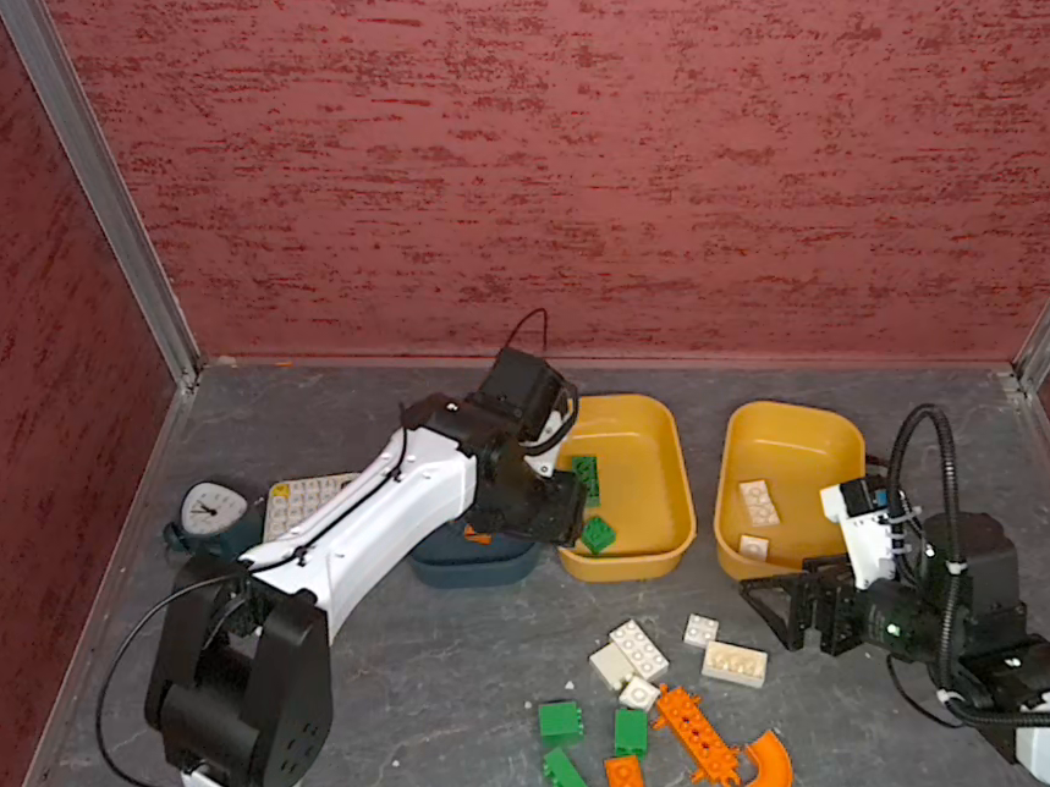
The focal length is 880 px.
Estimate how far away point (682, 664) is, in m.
0.949
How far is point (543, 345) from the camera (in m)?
1.255
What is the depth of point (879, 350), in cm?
127.2
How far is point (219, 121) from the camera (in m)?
1.000
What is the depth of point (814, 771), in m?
0.885
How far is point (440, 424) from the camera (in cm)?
65.9
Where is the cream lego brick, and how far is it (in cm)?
(762, 507), 107.3 cm
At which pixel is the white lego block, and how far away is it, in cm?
(615, 669), 94.0 cm
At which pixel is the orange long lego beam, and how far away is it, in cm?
(680, 714), 90.0 cm
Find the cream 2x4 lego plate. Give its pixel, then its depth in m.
(745, 666), 0.946 m
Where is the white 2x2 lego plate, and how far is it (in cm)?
(764, 511), 106.8 cm
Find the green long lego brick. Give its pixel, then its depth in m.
(570, 783), 0.849 m
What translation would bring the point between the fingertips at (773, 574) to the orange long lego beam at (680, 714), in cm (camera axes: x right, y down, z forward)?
-8.1, 15.0, 6.1
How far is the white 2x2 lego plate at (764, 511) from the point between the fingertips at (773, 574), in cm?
23.7
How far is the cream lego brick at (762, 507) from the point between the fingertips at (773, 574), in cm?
24.2
